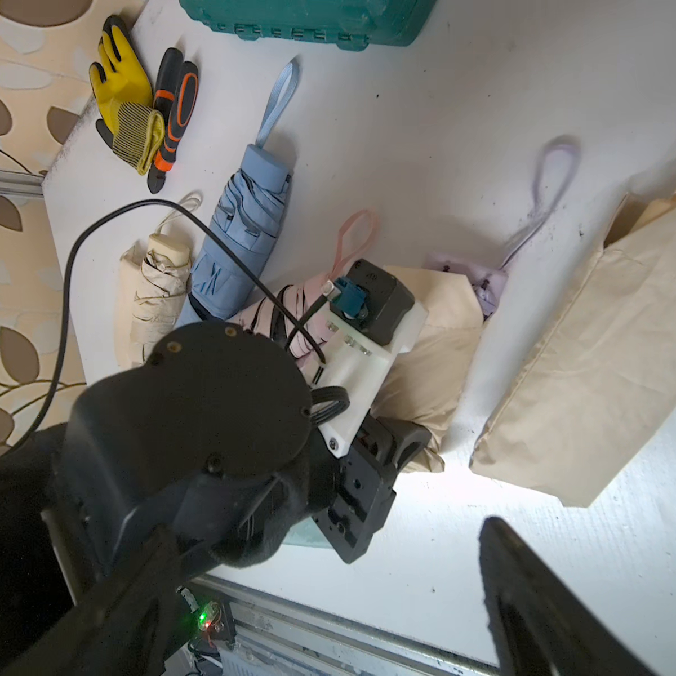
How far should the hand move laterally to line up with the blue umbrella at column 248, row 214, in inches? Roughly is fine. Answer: 3 inches left
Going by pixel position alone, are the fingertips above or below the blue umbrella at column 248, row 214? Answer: below
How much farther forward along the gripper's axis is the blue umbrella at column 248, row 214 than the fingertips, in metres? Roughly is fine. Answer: 0.30 metres
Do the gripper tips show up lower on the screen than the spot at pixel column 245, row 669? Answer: no
